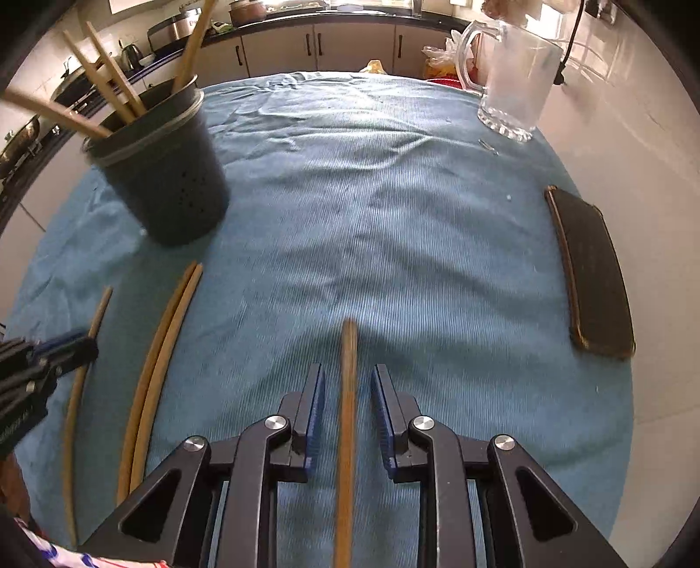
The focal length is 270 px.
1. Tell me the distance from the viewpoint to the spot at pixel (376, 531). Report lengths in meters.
0.093 m.
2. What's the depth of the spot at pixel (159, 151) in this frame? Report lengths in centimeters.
10.1 cm.
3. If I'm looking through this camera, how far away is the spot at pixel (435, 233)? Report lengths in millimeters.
165 mm.
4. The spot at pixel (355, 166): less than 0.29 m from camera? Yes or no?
Yes.
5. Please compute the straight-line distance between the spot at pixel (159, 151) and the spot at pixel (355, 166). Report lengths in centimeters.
14.4 cm.
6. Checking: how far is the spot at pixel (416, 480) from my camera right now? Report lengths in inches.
2.6 in.
